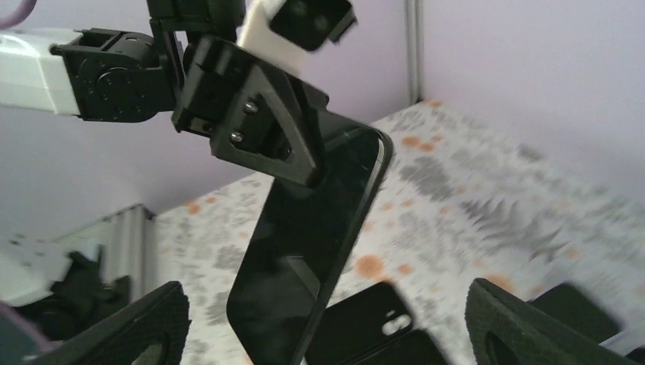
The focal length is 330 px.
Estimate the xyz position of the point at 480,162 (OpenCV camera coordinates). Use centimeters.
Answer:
(29.6, -4.4, 61.6)

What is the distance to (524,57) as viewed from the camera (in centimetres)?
54.9

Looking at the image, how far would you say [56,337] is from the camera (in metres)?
0.41

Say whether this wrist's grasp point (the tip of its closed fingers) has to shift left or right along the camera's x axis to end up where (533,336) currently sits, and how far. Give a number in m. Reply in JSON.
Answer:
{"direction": "right", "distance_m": 0.040}

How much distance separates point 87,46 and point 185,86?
12.1cm

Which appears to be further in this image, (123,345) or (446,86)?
(446,86)

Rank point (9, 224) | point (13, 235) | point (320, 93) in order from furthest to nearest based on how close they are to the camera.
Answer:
point (9, 224) > point (13, 235) > point (320, 93)

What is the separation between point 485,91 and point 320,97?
57.3 cm

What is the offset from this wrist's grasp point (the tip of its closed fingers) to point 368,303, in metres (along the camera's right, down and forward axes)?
(0.059, 0.128, 0.351)

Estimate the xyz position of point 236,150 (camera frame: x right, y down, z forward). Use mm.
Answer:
(-53, -21, 198)

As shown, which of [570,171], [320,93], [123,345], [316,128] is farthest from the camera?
[570,171]

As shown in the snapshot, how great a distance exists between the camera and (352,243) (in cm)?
15.1

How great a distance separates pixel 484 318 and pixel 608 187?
22.97 inches

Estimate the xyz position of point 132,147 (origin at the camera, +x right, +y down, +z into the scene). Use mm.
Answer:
(-393, -77, 666)

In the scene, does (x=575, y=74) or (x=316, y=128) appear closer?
(x=316, y=128)

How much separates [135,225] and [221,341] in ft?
1.20

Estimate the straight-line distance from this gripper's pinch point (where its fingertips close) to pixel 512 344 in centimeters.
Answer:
4.6

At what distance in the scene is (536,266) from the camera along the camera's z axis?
442 millimetres

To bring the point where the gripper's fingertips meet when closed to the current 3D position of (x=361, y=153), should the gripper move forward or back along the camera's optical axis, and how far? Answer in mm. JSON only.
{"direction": "forward", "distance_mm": 55}

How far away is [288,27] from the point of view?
19.8 centimetres

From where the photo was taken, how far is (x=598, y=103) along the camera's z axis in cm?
47.0

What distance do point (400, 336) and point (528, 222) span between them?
271 mm

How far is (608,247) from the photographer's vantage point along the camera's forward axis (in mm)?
442

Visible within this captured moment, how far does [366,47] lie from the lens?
746 mm

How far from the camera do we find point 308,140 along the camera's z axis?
170 mm

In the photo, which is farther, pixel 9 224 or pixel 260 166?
pixel 9 224

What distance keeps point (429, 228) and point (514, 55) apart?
0.34 meters
